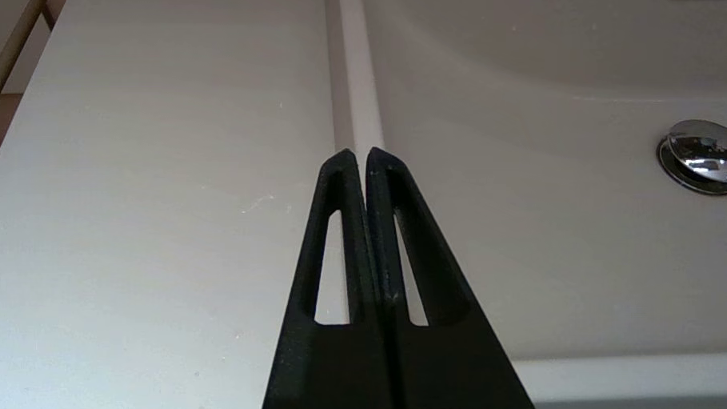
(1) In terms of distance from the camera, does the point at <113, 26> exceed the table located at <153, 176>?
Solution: yes
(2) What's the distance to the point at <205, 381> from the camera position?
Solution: 0.239 metres
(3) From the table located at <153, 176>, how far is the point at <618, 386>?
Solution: 0.266 metres
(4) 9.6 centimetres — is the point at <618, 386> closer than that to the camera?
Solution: no
